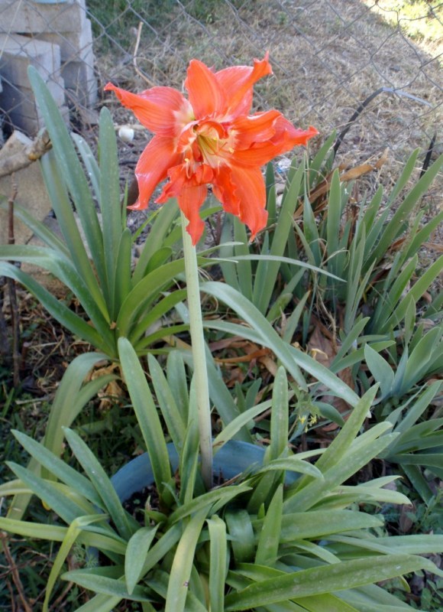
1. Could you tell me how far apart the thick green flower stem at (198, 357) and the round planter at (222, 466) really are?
0.29 meters
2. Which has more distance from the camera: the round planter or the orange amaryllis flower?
The round planter
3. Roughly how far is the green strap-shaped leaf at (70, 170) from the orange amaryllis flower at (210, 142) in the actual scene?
0.59 meters
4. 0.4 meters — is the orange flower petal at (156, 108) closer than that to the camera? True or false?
False
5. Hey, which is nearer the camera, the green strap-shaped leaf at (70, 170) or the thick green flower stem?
The thick green flower stem
